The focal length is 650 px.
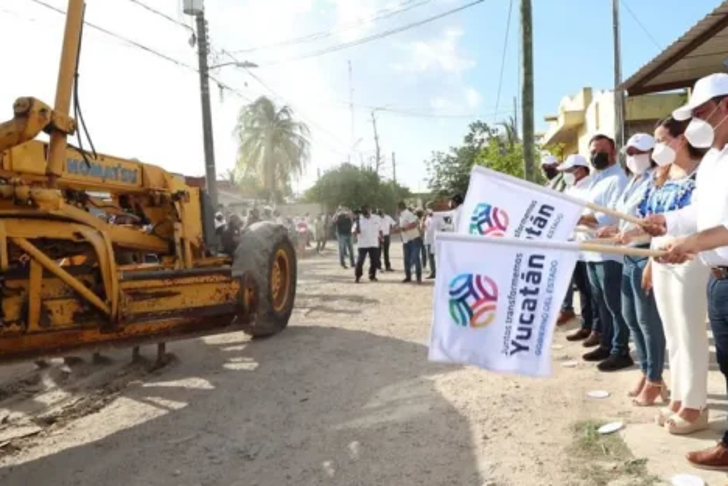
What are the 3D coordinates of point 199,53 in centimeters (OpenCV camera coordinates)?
(-477, -557, 1992)

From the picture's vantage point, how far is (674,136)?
3597mm

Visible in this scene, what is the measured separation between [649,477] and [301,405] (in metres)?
2.66

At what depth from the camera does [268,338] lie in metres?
7.40

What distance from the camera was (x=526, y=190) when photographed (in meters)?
2.66

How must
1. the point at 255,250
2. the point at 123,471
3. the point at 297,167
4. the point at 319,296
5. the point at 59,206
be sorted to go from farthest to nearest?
the point at 297,167, the point at 319,296, the point at 255,250, the point at 59,206, the point at 123,471

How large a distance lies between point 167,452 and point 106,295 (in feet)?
4.01

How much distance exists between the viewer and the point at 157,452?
417 cm

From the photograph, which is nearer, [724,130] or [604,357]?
[724,130]

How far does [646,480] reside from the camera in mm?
3014

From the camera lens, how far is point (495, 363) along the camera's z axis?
257cm

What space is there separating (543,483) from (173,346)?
16.9 feet

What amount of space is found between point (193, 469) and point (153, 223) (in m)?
3.79

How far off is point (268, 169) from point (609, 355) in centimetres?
4348

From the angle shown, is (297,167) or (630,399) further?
(297,167)

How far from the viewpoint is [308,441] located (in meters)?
4.16

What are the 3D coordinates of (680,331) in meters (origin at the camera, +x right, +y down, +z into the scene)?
(1.77, 0.49, 3.47)

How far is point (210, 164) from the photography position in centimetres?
1939

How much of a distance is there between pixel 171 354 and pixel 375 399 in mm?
2727

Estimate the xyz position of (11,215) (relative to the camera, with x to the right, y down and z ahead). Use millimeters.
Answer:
(-2189, -166, 4333)

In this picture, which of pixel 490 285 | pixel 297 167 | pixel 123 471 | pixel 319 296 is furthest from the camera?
pixel 297 167

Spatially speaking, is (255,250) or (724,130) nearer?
(724,130)

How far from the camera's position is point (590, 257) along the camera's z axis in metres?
4.99
